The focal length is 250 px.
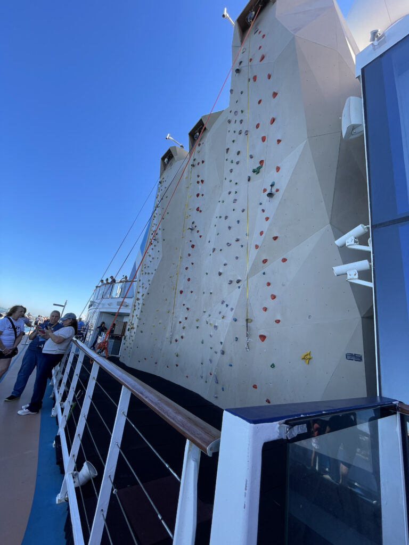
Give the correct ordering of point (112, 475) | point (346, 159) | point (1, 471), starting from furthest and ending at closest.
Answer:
point (346, 159), point (1, 471), point (112, 475)

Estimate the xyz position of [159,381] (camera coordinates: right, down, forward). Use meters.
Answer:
(-0.59, 1.42, 3.28)

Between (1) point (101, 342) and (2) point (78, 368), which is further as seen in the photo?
(1) point (101, 342)

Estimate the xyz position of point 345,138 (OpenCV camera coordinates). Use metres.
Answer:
(1.00, -0.95, 1.79)

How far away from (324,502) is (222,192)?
3116 millimetres

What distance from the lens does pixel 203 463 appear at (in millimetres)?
1494

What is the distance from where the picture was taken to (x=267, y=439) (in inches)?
14.7

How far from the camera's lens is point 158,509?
103 cm

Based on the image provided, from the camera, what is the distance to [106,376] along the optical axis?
3320mm

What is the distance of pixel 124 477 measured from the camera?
1.25 metres

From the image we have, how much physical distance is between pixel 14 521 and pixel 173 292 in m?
2.95

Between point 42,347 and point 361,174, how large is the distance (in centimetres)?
326

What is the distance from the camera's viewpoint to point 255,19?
3.23m

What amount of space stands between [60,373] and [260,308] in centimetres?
213

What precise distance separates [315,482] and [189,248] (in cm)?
344

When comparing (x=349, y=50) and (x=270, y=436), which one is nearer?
(x=270, y=436)

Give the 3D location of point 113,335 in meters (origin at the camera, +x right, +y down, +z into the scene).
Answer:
(-2.48, 1.72, 6.87)

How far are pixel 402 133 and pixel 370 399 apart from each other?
1.41 metres

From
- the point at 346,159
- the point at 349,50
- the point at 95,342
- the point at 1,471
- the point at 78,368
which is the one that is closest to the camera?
the point at 1,471

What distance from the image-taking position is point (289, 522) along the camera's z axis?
0.40 m

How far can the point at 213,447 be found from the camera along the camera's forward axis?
0.44 meters

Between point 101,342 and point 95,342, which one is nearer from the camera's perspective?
point 101,342

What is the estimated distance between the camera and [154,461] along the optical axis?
1426 mm
